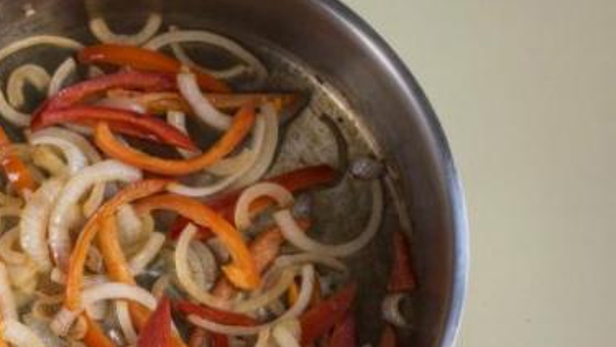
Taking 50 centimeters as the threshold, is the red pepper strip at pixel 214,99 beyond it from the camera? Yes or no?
yes
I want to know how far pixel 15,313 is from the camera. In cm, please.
80.0 centimeters
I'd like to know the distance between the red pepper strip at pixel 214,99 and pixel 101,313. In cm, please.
11.3 centimeters
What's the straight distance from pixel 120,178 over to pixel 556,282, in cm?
21.6 centimeters
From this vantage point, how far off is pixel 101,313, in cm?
80.2 centimeters
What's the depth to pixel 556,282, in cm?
83.8 centimeters
